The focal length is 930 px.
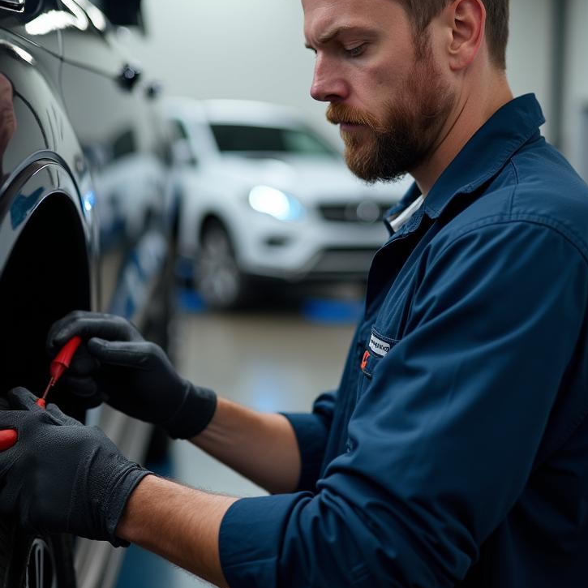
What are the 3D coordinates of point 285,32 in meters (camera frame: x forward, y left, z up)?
(11.86, 0.11, 3.36)

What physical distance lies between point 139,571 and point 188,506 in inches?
62.1

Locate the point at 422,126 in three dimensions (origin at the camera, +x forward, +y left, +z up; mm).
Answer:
(1202, -165, 216)

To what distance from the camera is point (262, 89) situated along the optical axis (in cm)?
1195

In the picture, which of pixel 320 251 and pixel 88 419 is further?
pixel 320 251

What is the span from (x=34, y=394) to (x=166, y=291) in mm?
1889

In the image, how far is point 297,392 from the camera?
435 centimetres

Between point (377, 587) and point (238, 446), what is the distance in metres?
0.68

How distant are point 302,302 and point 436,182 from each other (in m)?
6.11

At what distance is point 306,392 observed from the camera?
4.36 meters

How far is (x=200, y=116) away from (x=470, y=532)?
6766 millimetres

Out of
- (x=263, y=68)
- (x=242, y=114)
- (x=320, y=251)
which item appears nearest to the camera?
(x=320, y=251)

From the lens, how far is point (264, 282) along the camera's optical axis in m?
6.59

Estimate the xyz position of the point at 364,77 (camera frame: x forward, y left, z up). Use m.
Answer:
(1.18, -0.09, 0.28)

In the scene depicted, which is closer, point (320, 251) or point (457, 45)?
point (457, 45)

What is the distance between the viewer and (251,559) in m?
0.96

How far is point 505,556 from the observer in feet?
3.31

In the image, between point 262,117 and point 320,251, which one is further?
point 262,117

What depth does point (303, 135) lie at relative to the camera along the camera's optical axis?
7586mm

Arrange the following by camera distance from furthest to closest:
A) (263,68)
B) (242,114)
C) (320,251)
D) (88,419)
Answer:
1. (263,68)
2. (242,114)
3. (320,251)
4. (88,419)

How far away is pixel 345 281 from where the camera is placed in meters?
6.41

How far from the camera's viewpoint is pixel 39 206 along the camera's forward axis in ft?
3.61

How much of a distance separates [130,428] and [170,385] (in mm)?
717
